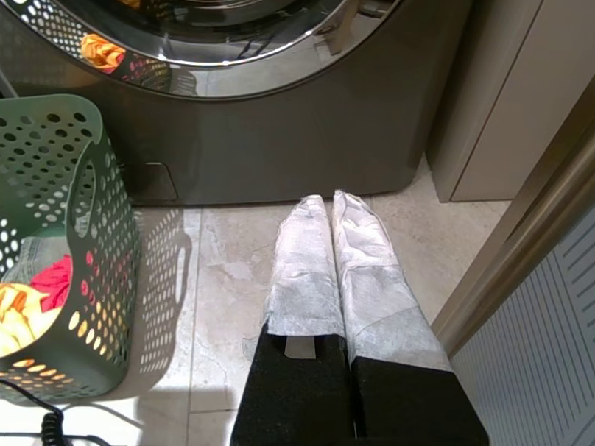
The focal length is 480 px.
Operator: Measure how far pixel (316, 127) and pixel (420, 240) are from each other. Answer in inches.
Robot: The distance is about 12.2 inches.
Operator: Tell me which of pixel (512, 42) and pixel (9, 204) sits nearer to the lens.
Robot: Pixel (512, 42) is closest.
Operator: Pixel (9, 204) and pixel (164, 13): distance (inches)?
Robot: Approximately 17.0 inches.
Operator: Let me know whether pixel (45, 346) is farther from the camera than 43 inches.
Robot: no
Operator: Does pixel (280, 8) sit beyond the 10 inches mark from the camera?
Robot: yes
